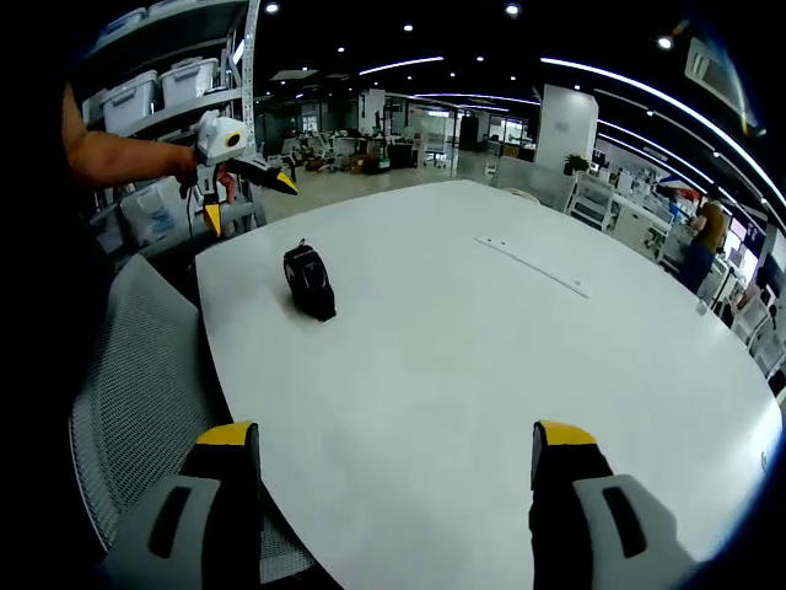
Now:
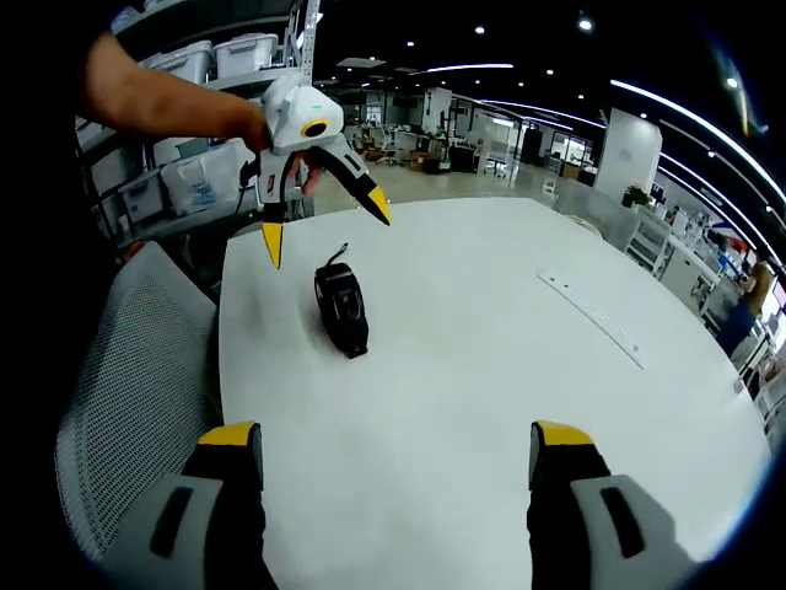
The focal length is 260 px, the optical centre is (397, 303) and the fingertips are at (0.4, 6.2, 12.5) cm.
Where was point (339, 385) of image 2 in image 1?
[315, 346]
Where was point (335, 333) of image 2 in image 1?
[306, 304]
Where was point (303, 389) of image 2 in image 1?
[287, 351]
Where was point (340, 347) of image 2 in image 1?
[312, 314]
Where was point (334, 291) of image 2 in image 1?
[302, 265]
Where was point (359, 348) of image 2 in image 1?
[329, 311]
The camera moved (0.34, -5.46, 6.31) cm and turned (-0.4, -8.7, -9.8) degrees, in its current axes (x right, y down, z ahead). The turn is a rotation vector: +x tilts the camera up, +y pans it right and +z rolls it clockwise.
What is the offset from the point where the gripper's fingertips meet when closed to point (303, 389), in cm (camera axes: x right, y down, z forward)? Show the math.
In image 1: (287, 351)
Lens distortion: too large to triangulate
Estimated depth: about 26.2 cm
Right of the camera: about -10.2 cm
Down from the camera: about 9.4 cm
Offset = (right, down, depth) - fingertips = (-10.2, 9.4, 26.2) - (0.4, 6.2, 12.5) = (-10.6, 3.2, 13.7) cm
Between the fingers? no
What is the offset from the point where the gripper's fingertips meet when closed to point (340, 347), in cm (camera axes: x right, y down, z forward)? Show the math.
In image 1: (312, 314)
Lens distortion: small
With the camera's turn undone = (312, 314) rotated by (0.4, 8.7, 9.8) degrees = (353, 301)
Disparity in y = 301 - 347 = -46 px
Pixels from centre = 301 - 303 = -2 px
Depth = (focal length * move down - pixels from centre * move ahead) / disparity = (260 * (-5.46) - (-2) * 6.31) / (-46) = (-1419.6 - (-12.62)) / (-46) = -1406.98 / (-46) = 30.6 cm
Right of the camera = (x - centre x) * depth / focal length = (340 - 397) * 30.6 / 260 = -6.7 cm
Down from the camera = (y - centre y) * depth / focal length = (347 - 303) * 30.6 / 260 = 5.2 cm
Offset = (right, down, depth) - fingertips = (-6.7, 5.2, 30.6) - (0.4, 6.2, 12.5) = (-7.1, -1.0, 18.1) cm
Between the fingers? no
